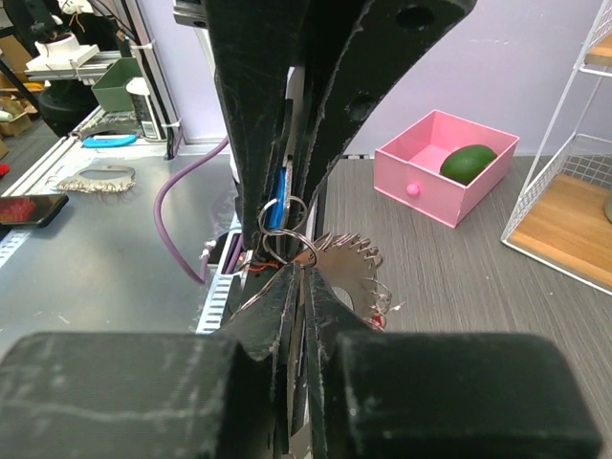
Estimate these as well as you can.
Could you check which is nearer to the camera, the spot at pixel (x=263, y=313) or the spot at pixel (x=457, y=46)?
the spot at pixel (x=263, y=313)

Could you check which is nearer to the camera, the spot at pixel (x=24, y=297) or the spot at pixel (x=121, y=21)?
the spot at pixel (x=24, y=297)

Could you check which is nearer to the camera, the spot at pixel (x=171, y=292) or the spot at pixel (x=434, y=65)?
the spot at pixel (x=171, y=292)

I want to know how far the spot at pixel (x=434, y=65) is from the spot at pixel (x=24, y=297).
724 mm

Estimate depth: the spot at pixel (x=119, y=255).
552 mm

